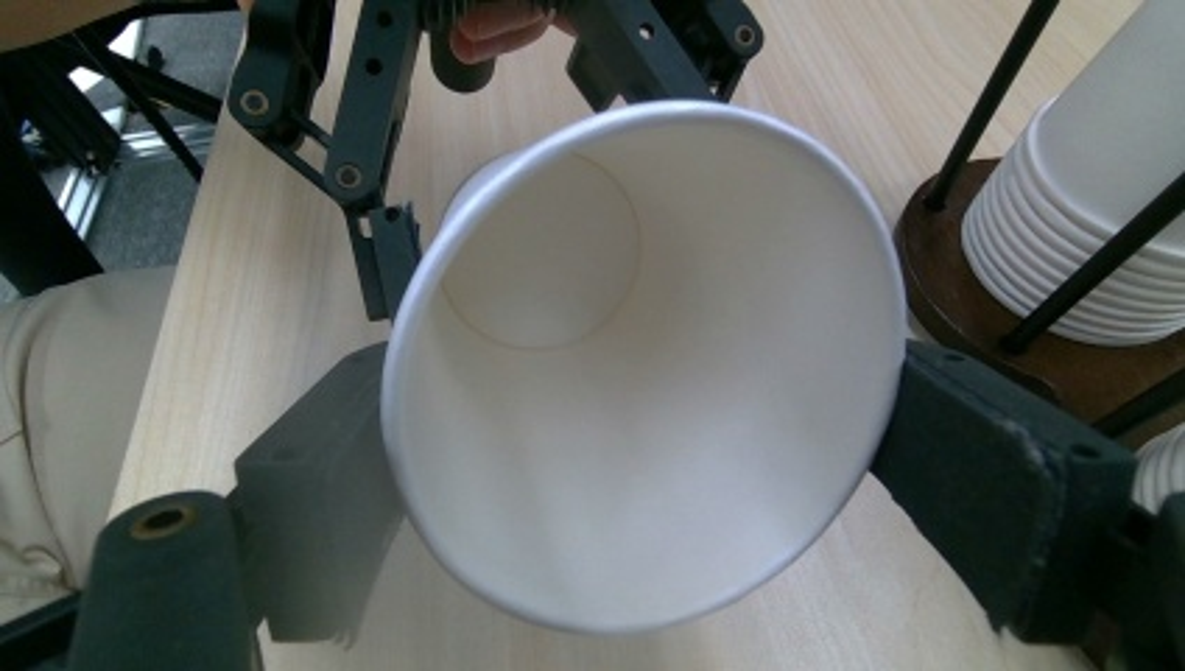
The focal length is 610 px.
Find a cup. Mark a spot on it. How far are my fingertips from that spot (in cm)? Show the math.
Where the fingertips would meet: at (639, 369), depth ≈ 11.2 cm
Cup: at (646, 348), depth ≈ 13.5 cm
Forward = object depth - fingertip depth = 13.5 - 11.2 = 2.3 cm
Right of the fingertips ≈ 0.3 cm
Down from the fingertips ≈ -0.3 cm
Total distance = sqrt(forward^2 + right^2 + down^2) = sqrt(2.3^2 + 0.3^2 + (-0.3)^2) = 2.3 cm
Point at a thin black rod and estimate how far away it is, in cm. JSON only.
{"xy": [999, 88], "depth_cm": 19.0}
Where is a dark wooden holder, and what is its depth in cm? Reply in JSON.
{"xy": [1088, 376], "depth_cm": 19.4}
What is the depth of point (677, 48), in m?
0.132
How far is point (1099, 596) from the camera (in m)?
0.066
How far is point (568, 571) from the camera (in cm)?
8.7
